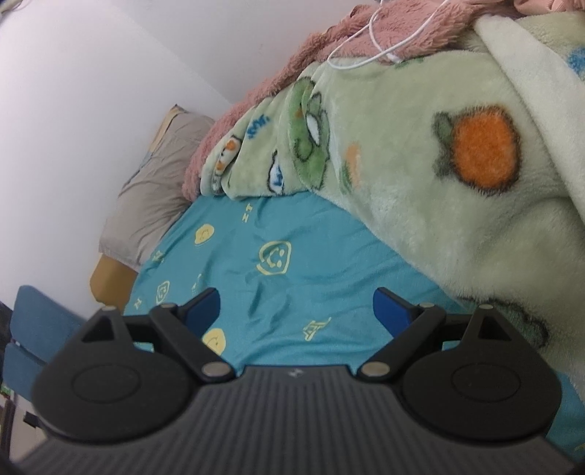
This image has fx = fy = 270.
Where in the image can you see the green cartoon fleece blanket?
Answer: (438, 182)
i need the depth for the spot at pixel (325, 91)
Use mm. No need to be exact.
Answer: 322
How far away from the viewer does the spot at pixel (274, 312) sit in mm? No need to be exact.
Answer: 358
